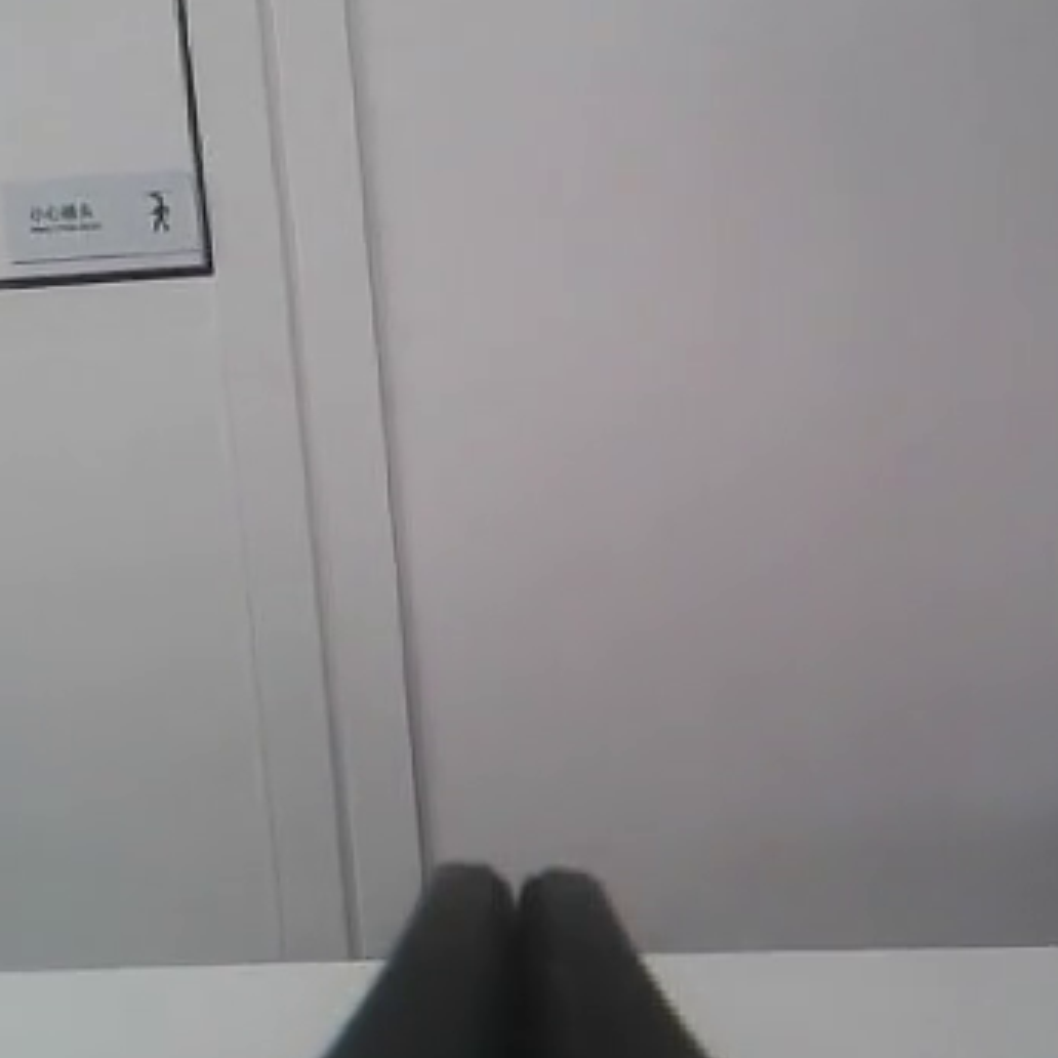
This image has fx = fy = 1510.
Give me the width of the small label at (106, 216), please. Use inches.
2.2

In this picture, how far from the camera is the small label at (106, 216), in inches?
36.8

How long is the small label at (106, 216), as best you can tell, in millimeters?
124

